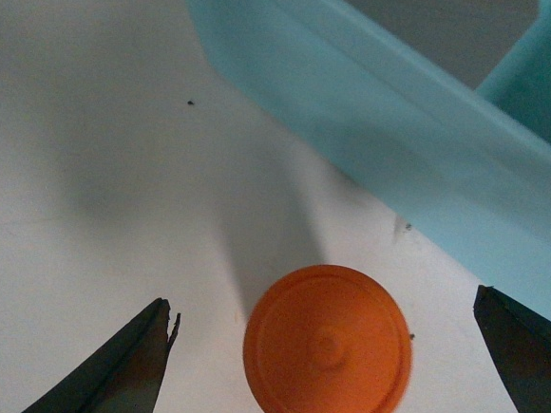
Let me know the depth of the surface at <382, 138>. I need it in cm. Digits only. 14.4
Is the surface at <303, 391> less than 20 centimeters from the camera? Yes
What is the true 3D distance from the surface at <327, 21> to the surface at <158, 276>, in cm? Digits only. 13.3
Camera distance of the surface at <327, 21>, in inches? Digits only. 4.4
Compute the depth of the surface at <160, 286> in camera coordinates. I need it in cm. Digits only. 18.0
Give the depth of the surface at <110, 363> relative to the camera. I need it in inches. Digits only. 2.9
